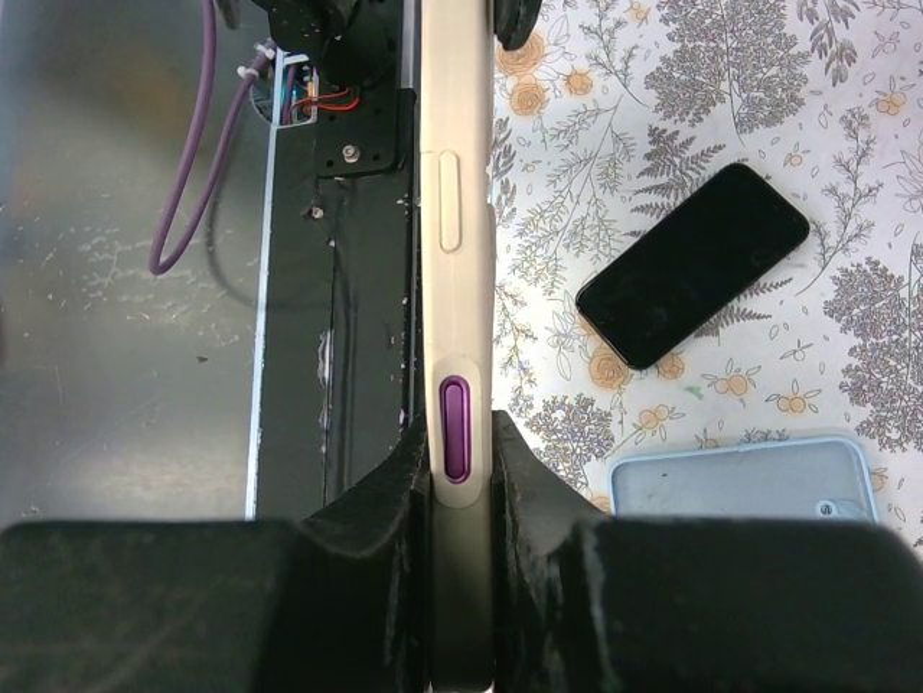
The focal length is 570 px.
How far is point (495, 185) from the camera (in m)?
0.42
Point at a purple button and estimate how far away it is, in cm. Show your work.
Pixel: (453, 390)
Edge pixels: (454, 377), (457, 482)
Size in pixels = √((457 - 454)² + (482 - 377)²) = 105 px
Real size ≈ 1.9 cm
Distance = focal length · real size / size in pixels = 570 · 1.9 / 105 = 10.3 cm
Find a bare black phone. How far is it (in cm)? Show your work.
Pixel: (736, 227)
Edge pixels: (604, 339), (777, 192)
Size in pixels = √((777 - 604)² + (339 - 192)²) = 227 px
Real size ≈ 14.7 cm
Distance = focal length · real size / size in pixels = 570 · 14.7 / 227 = 36.9 cm
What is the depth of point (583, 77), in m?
0.42
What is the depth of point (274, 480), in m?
0.43
